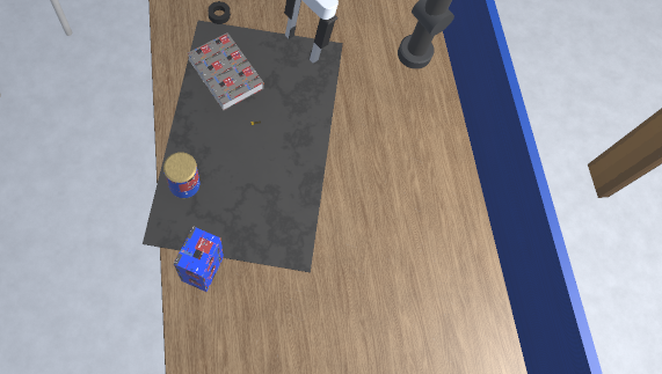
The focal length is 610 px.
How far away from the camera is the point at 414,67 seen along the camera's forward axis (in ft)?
5.355

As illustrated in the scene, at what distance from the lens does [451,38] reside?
1641 mm

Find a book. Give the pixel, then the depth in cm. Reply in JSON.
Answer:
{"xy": [225, 71], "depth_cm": 153.2}

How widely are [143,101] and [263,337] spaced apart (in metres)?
1.329

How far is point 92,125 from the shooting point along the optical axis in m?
2.268

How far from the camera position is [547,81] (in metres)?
2.594

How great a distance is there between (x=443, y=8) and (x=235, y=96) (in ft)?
1.738

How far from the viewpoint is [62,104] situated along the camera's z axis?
2283 mm

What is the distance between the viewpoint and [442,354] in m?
1.381

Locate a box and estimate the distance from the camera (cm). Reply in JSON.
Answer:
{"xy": [198, 258], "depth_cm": 122.1}

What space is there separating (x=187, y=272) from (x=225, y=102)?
0.469 meters

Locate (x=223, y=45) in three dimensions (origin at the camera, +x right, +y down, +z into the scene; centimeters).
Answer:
(-27.8, -36.4, 155.8)

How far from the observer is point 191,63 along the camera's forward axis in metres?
1.559

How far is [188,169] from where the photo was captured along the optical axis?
4.398 ft

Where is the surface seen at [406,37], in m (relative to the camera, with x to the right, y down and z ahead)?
(0.194, -0.391, 1.633)

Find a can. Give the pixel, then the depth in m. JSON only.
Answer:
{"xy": [181, 175], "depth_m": 1.333}
